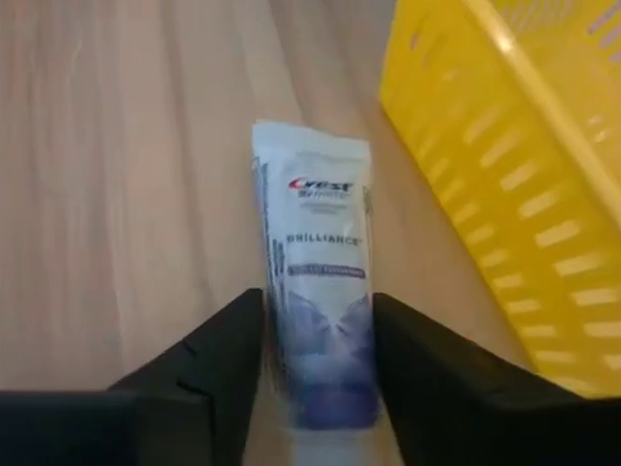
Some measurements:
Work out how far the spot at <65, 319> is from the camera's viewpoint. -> ~98 mm
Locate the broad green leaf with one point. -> can't see any broad green leaf
